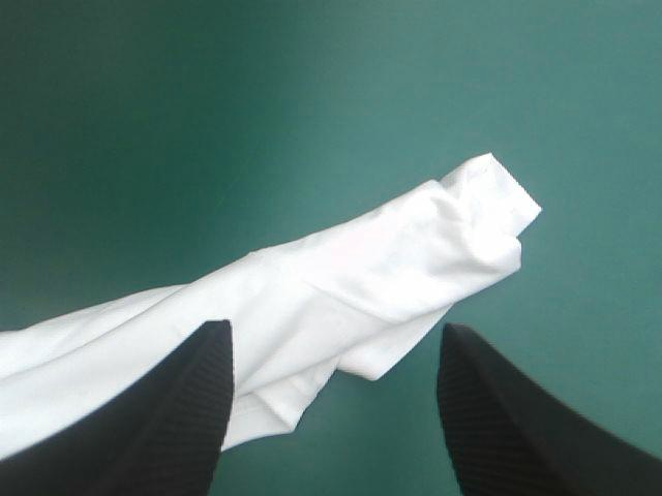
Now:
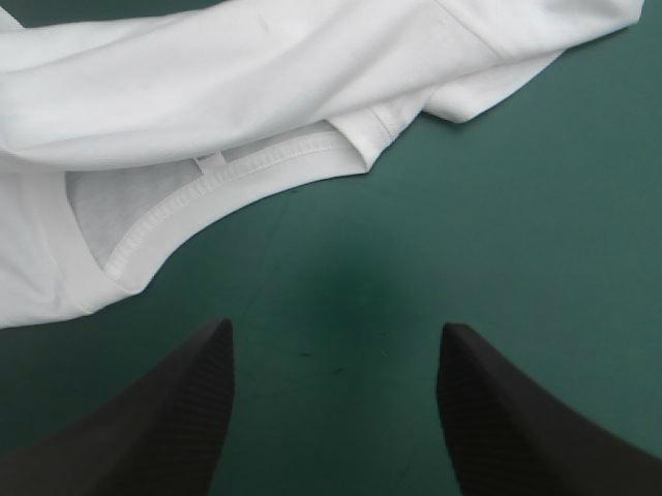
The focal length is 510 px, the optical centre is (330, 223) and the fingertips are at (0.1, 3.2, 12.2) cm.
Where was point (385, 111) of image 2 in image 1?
[300, 380]
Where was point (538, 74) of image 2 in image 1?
[436, 324]
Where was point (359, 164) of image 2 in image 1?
[283, 426]
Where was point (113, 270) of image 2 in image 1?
out of view
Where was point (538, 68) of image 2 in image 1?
[434, 320]
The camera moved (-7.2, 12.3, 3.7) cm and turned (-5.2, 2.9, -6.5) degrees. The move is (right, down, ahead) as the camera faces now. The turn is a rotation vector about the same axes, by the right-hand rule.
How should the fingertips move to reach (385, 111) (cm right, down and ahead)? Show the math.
Same point in image 1: (300, 380)
Lens distortion: small
With the camera's turn undone = (300, 380) rotated by (5.2, -2.9, 6.5) degrees = (260, 326)
Disparity in y = 326 - 111 = 215 px
Pixels from centre = 326 - 223 = 103 px
Depth = (focal length * move down - pixels from centre * move ahead) / disparity = (510 * 12.3 - 103 * 3.7) / 215 = (6273 - 381.1) / 215 = 5891.9 / 215 = 27.4 cm
Right of the camera = (x - centre x) * depth / focal length = (385 - 330) * 27.4 / 510 = 3.0 cm
Down from the camera = (y - centre y) * depth / focal length = (111 - 223) * 27.4 / 510 = -6.0 cm
Offset = (right, down, depth) - fingertips = (3.0, -6.0, 27.4) - (0.1, 3.2, 12.2) = (2.9, -9.2, 15.2) cm
Between the fingers? no
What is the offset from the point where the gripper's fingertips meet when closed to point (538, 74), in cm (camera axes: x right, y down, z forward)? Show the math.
Same point in image 1: (436, 324)
Lens distortion: small
With the camera's turn undone = (436, 324) rotated by (5.2, -2.9, 6.5) degrees = (399, 286)
Disparity in y = 286 - 74 = 212 px
Pixels from centre = 286 - 223 = 63 px
Depth = (focal length * move down - pixels from centre * move ahead) / disparity = (510 * 12.3 - 63 * 3.7) / 212 = (6273 - 233.1) / 212 = 6039.9 / 212 = 28.5 cm
Right of the camera = (x - centre x) * depth / focal length = (538 - 330) * 28.5 / 510 = 11.6 cm
Down from the camera = (y - centre y) * depth / focal length = (74 - 223) * 28.5 / 510 = -8.3 cm
Offset = (right, down, depth) - fingertips = (11.6, -8.3, 28.5) - (0.1, 3.2, 12.2) = (11.5, -11.5, 16.3) cm
Between the fingers? no
